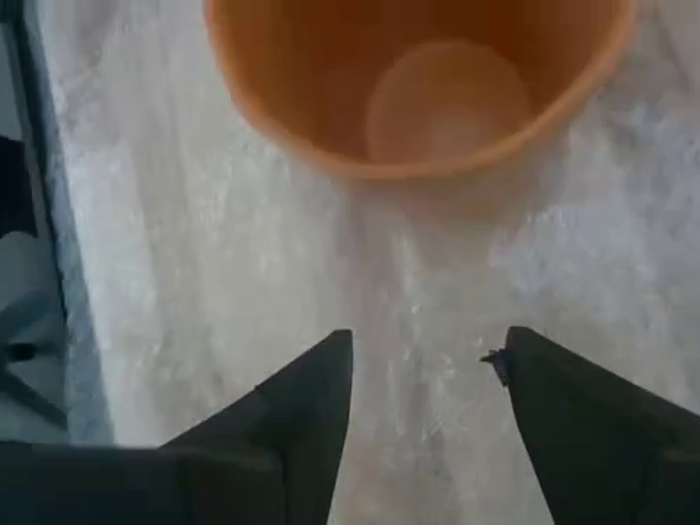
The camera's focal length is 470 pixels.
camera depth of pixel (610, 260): 16.6 cm
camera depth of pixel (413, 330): 18.1 cm
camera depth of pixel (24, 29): 24.5 cm
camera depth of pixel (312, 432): 6.9 cm
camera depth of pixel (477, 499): 16.9 cm
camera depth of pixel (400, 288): 18.4 cm
